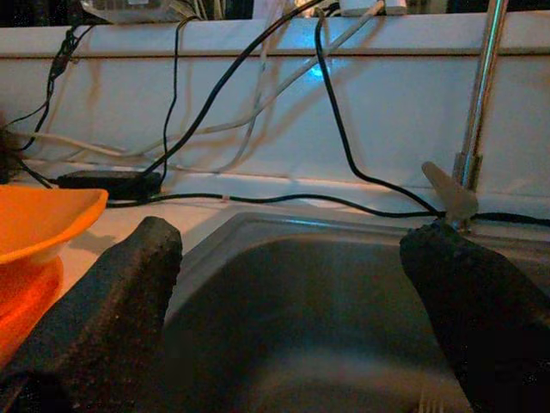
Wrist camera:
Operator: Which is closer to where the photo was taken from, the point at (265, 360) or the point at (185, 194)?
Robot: the point at (265, 360)
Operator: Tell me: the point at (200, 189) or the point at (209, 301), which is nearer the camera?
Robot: the point at (209, 301)
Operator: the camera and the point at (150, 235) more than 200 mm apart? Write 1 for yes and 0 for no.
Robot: 0
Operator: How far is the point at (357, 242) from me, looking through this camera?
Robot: 387 mm
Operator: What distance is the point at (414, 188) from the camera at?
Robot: 434 mm
